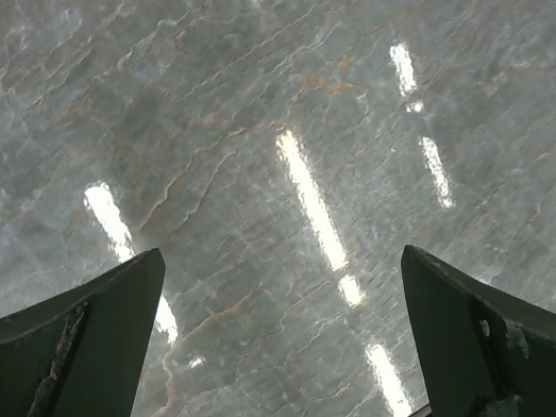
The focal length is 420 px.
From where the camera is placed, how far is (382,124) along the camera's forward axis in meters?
0.32

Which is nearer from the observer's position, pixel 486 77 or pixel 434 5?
pixel 434 5

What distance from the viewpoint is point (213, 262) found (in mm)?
304

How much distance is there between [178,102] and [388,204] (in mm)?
180

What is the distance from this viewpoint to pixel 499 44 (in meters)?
0.34

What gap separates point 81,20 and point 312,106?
159 millimetres

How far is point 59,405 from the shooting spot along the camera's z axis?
0.08 m

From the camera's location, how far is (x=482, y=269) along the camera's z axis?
375mm

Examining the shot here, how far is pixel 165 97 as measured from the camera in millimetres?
275

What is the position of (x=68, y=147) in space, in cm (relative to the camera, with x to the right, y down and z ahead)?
(-13.2, -3.9, 26.5)

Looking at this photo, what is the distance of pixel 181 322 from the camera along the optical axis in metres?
0.30

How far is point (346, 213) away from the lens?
1.072 feet

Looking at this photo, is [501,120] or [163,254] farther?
[501,120]

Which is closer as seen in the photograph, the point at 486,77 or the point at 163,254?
the point at 163,254

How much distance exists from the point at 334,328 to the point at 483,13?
0.28 metres

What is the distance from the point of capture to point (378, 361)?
36.0 cm

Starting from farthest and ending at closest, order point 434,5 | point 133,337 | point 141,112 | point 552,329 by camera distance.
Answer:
point 434,5 > point 141,112 > point 133,337 > point 552,329

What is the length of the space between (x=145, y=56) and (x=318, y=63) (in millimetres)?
119

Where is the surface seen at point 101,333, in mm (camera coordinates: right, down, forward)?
(-42, 30, 100)

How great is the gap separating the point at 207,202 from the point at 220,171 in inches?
0.92

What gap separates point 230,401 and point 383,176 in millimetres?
214

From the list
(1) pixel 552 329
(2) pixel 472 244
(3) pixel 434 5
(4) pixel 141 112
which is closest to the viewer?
(1) pixel 552 329

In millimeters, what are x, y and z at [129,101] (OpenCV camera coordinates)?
(-96, -69, 270)
